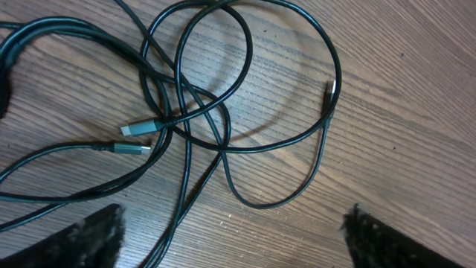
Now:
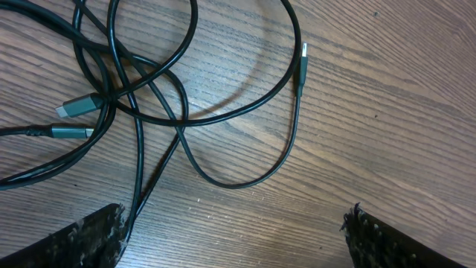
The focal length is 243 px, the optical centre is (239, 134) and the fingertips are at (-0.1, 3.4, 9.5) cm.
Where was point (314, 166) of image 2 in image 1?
[334, 191]
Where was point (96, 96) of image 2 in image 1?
[158, 120]
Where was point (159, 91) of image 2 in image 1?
[211, 117]
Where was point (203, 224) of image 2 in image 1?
[231, 238]
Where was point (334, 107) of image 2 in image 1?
[357, 138]
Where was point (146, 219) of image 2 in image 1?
[182, 230]
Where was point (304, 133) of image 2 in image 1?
[328, 160]
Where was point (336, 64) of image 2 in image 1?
[363, 99]
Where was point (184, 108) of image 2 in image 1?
[226, 132]
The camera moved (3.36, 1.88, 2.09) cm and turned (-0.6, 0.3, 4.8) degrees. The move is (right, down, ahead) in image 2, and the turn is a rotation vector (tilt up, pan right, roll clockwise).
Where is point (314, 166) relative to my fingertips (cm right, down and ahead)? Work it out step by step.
In image 1: (334, 191)
Lens distortion: small
Corrected for the turn = (334, 191) rotated by (0.6, -0.3, -4.8) degrees = (337, 180)
Shift in x = 337 − 314 = 23 px
Pixels from centre = 337 − 239 = 98 px
Depth = (focal length × move right − pixels from centre × move ahead) ÷ shift = (243 × 3.36 − 98 × 2.09) ÷ 23 = (816.48 − 204.82) ÷ 23 = 611.66 ÷ 23 = 26.6 cm
Right of the camera = (x − centre x) × depth ÷ focal length = (314 − 239) × 26.6 ÷ 243 = 8.2 cm
Down from the camera = (y − centre y) × depth ÷ focal length = (166 − 134) × 26.6 ÷ 243 = 3.5 cm
From the fingertips = (right, down, depth) − fingertips = (8.2, 3.5, 26.6) − (-0.1, 3.4, 9.5) = (8.3, 0.1, 17.1) cm
Between the fingers? no
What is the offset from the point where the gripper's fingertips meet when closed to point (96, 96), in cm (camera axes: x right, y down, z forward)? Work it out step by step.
In image 1: (158, 120)
Lens distortion: small
Corrected for the turn = (158, 120) rotated by (0.6, -0.3, -4.8) degrees = (156, 124)
Shift in x = 156 − 96 = 60 px
Pixels from centre = 156 − 239 = -83 px
Depth = (focal length × move right − pixels from centre × move ahead) ÷ shift = (243 × 3.36 − (-83) × 2.09) ÷ 60 = (816.48 − (-173.47)) ÷ 60 = 989.95 ÷ 60 = 16.5 cm
Right of the camera = (x − centre x) × depth ÷ focal length = (96 − 239) × 16.5 ÷ 243 = -9.7 cm
Down from the camera = (y − centre y) × depth ÷ focal length = (96 − 134) × 16.5 ÷ 243 = -2.6 cm
From the fingertips = (right, down, depth) − fingertips = (-9.7, -2.6, 16.5) − (-0.1, 3.4, 9.5) = (-9.6, -6.0, 7.0) cm
Between the fingers? no
